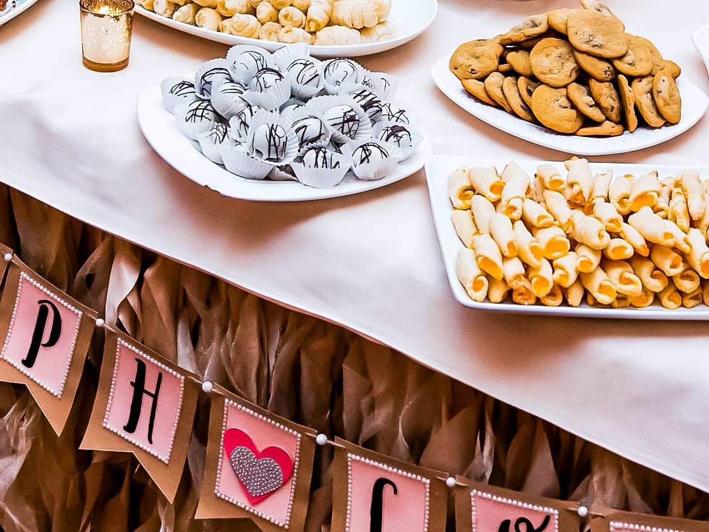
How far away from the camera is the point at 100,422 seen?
1361 mm

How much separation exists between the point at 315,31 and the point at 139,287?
1.12ft

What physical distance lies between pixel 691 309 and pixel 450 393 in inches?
9.9

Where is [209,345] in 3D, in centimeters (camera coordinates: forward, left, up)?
(134, 15, -8)

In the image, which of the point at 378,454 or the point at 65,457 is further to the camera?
the point at 65,457

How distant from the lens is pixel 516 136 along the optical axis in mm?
1322

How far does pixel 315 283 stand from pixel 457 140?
234 millimetres

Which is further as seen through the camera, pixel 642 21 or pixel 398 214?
pixel 642 21

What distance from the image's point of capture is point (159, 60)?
1442 millimetres

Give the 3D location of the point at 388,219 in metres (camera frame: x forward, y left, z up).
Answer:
(1.21, -0.03, 0.04)

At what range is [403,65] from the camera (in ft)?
4.79

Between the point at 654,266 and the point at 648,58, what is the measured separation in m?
0.36

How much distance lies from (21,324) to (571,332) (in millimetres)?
616

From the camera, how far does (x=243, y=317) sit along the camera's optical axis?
1299 millimetres

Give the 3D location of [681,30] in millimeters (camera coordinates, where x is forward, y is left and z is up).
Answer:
(1589, -422, 303)

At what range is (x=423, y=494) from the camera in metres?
1.20

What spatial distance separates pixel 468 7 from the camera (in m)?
1.60

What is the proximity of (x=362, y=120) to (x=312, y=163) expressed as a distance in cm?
8

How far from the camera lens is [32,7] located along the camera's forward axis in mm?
1522

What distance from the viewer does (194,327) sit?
138 cm
